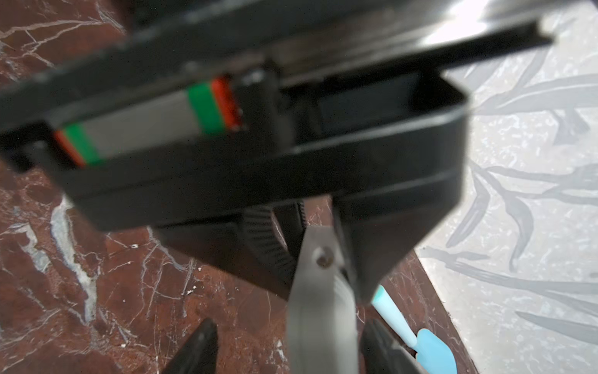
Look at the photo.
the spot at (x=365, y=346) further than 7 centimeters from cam Yep
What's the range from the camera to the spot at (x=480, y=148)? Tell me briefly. 45.3 centimeters.
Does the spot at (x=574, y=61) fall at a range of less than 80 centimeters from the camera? Yep
